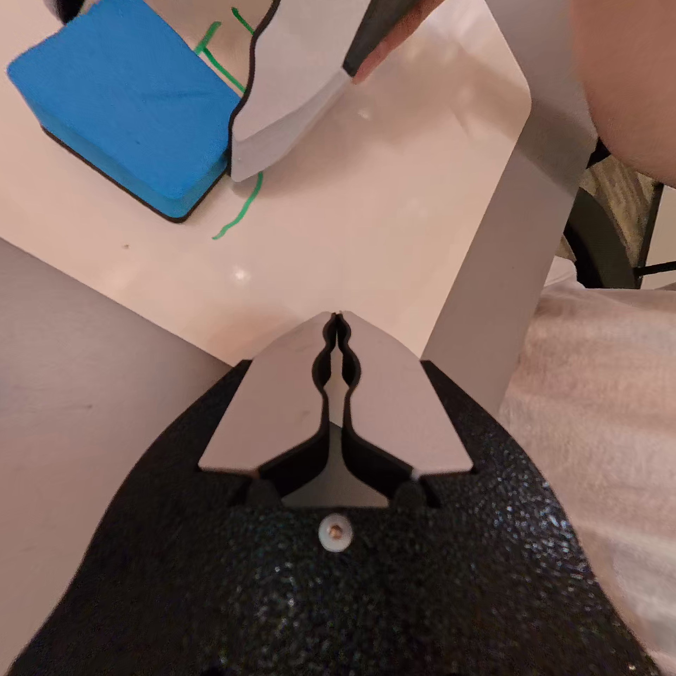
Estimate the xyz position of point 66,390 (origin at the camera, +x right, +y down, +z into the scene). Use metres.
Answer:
(-0.094, 0.018, 0.098)

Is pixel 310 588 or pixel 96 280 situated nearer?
pixel 310 588

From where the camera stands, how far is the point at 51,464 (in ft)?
0.315

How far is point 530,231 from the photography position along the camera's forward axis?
243mm

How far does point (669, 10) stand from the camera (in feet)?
0.522

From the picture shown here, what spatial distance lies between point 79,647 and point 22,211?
12.1 cm

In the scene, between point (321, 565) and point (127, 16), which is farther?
point (127, 16)

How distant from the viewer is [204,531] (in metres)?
0.049

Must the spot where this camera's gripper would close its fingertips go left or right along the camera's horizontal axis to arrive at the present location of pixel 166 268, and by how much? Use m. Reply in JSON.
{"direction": "left", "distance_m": 0.068}

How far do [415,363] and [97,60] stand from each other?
136mm

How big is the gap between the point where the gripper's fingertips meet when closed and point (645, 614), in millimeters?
275

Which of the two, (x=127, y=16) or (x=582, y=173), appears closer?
(x=127, y=16)

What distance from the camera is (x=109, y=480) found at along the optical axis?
103 millimetres

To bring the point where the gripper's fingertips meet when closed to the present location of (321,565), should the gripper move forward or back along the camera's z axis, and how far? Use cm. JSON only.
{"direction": "back", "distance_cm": 9.8}

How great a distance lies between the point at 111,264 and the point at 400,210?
148 mm

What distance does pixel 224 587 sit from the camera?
43 mm

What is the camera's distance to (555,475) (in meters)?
0.218

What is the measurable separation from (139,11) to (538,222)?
28.7 cm

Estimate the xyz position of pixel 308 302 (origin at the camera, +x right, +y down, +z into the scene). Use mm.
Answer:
(-15, -18, 142)

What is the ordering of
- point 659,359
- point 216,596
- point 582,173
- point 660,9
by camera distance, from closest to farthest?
point 216,596 → point 660,9 → point 659,359 → point 582,173

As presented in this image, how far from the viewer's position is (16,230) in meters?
0.093

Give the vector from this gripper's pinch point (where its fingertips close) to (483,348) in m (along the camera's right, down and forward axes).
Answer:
(0.108, 0.018, 0.066)

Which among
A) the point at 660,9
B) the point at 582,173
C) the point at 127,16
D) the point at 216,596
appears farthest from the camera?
the point at 582,173

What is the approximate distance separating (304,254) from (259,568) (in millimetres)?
124

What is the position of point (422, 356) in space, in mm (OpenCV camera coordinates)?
(54, 12, 180)

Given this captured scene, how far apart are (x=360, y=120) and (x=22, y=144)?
5.75 inches

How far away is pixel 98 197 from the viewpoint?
0.103m
